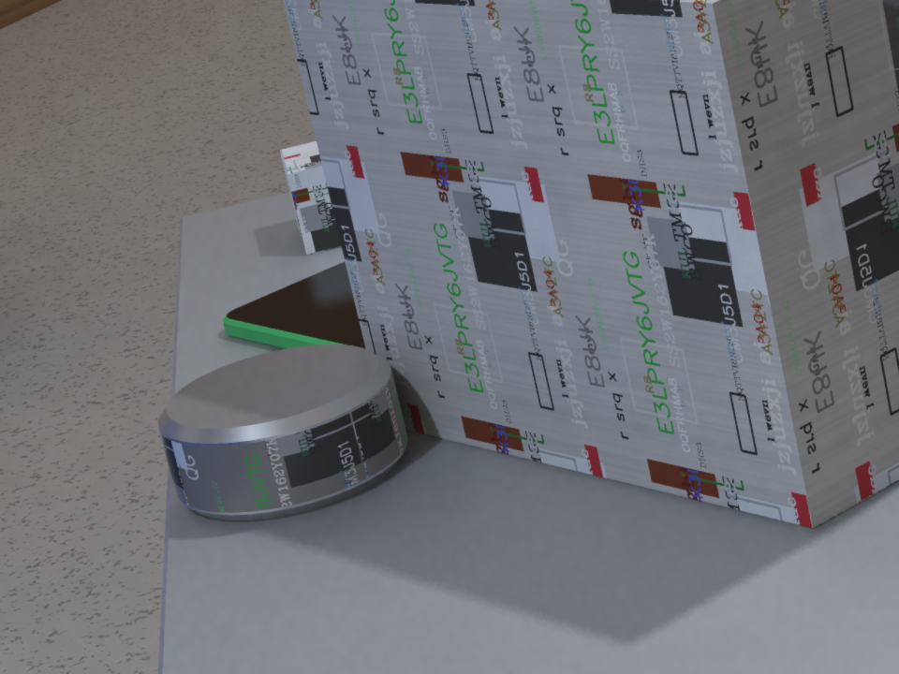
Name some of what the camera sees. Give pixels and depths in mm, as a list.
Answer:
- can (283,432): 1006 mm

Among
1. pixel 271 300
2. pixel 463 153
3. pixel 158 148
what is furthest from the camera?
pixel 158 148

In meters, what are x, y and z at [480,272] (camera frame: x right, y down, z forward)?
(0.011, -0.022, 1.000)

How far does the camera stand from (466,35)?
957 millimetres

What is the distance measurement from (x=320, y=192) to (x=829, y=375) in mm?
445

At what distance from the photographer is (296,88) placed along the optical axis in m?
4.520

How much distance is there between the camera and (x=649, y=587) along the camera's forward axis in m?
0.897

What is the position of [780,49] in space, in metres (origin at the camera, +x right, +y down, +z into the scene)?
(0.099, -0.086, 0.877)

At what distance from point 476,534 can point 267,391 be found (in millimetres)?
113

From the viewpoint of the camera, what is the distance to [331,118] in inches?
40.81

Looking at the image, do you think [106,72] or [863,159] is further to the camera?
[106,72]

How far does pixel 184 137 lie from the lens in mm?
4377

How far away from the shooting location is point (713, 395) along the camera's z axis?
925 millimetres

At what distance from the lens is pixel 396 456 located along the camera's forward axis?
40.78 inches

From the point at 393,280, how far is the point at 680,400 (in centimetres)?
14.6

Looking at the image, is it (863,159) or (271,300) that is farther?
(271,300)

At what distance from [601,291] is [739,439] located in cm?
6.9

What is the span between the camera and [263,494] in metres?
1.013
